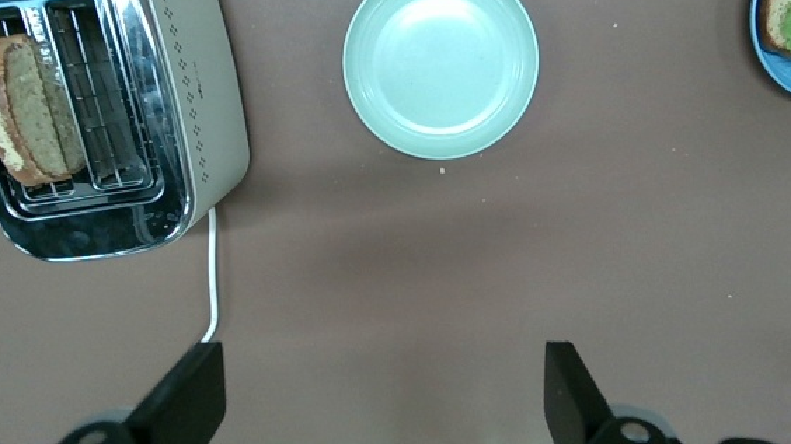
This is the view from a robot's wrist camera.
Which sideways error, right or left from the camera's view, does the toaster have when the gripper is the reference? left
Moving sideways, through which edge could the toaster leave the frame only after the longer trip: left or right? right
